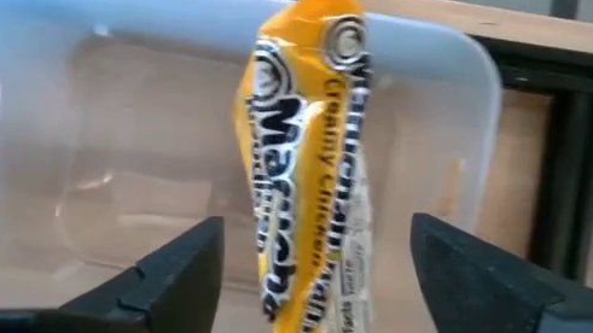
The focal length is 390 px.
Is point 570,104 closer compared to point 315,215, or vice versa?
point 315,215

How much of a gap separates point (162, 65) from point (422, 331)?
8.08 inches

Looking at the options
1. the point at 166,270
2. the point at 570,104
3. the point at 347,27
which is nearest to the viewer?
the point at 166,270

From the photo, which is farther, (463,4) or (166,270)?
(463,4)

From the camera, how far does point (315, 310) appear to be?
97mm

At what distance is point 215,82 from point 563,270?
0.691ft

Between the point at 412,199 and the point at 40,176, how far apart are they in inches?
8.09

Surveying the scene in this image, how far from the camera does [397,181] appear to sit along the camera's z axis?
0.218m

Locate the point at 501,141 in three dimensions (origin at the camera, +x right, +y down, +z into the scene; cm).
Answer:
(11.3, -1.4, 21.9)

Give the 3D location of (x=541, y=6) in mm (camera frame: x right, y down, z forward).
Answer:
(140, -92, 226)

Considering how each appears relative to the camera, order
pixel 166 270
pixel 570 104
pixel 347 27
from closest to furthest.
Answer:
pixel 166 270, pixel 347 27, pixel 570 104

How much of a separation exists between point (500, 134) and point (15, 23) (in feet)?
0.898

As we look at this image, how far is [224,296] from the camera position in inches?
8.51

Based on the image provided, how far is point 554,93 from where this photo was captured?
21.1 cm

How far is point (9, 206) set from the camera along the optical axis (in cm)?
21.0

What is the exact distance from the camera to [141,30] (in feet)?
0.675

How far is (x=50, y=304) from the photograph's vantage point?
213 mm

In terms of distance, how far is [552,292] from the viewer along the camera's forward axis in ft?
0.210

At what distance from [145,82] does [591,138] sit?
235 millimetres

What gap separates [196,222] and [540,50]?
20.1 centimetres

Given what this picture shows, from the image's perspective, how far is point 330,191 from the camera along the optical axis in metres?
0.095

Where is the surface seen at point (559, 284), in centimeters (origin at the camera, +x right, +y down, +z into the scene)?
(4.4, 2.0, 6.7)

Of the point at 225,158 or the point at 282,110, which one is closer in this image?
the point at 282,110
